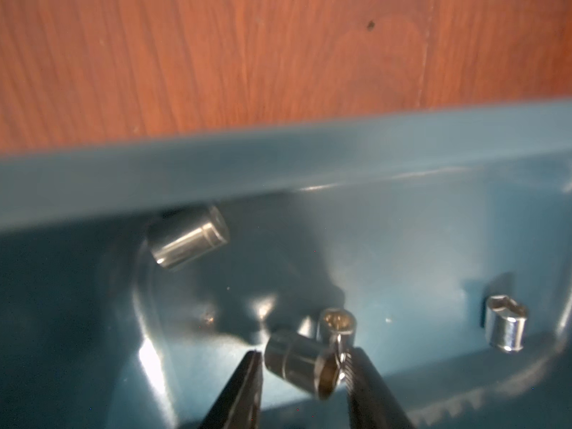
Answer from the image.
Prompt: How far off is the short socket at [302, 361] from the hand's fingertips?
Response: 8 mm

